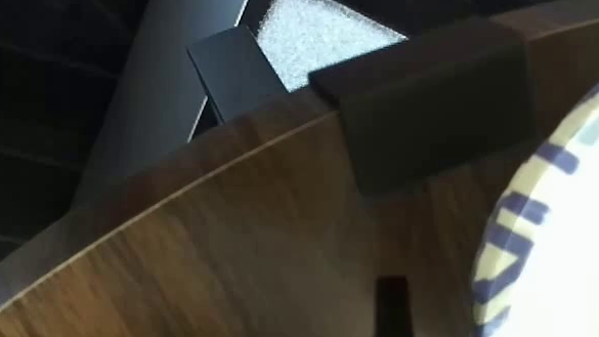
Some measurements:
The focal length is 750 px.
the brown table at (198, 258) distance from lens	18.3 centimetres
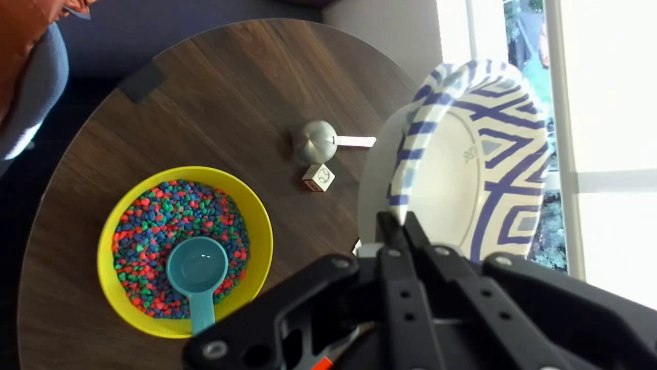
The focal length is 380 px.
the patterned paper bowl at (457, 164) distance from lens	22.8 centimetres
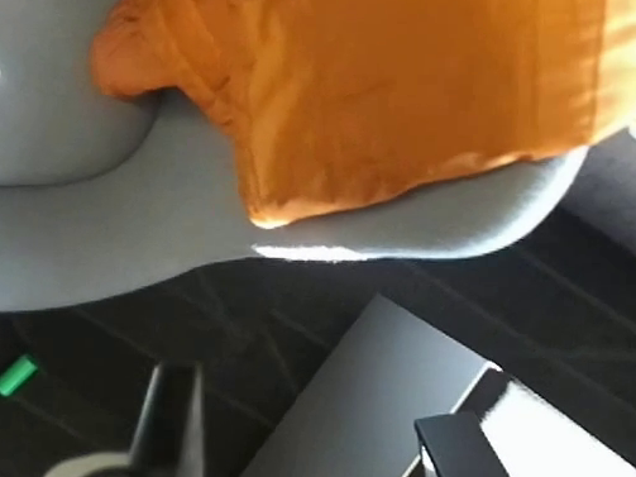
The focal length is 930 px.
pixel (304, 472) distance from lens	114.1 centimetres
